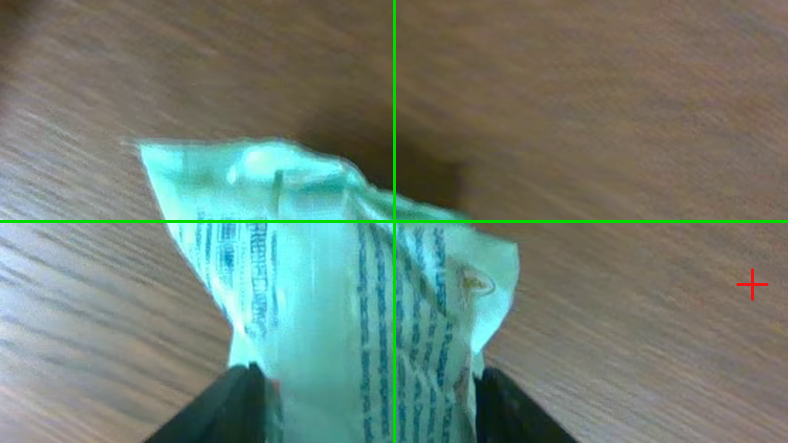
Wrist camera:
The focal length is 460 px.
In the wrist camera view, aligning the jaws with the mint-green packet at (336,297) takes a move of 0.4 centimeters left and 2.5 centimeters up.
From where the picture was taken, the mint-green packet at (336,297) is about 8.2 centimeters away.
